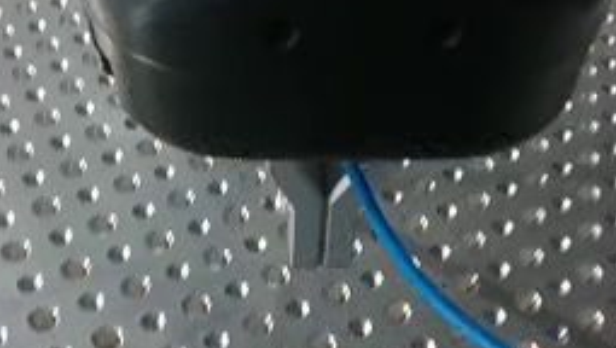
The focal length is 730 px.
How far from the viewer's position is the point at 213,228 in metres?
0.244

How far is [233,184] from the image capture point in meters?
0.259

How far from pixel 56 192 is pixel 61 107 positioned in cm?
4.4

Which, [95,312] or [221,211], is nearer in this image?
[95,312]

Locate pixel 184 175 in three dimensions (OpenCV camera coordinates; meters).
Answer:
(-0.044, 0.000, 0.259)

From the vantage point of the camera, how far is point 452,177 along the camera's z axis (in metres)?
0.279

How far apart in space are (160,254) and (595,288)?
145 millimetres

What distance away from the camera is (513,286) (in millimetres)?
245

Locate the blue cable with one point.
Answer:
[472,329]

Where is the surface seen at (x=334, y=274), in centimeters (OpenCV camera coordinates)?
(0.9, 3.3, 23.8)

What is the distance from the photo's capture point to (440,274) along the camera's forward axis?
0.245 metres

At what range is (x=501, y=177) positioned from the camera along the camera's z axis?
0.282 metres

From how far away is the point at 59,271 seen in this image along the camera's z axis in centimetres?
22.2

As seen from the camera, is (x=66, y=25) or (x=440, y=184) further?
(x=66, y=25)

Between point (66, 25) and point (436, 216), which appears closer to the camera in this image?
point (436, 216)

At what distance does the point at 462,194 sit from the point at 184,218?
0.102 m

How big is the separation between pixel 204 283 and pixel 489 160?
123 mm

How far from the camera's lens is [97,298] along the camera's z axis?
21.8cm
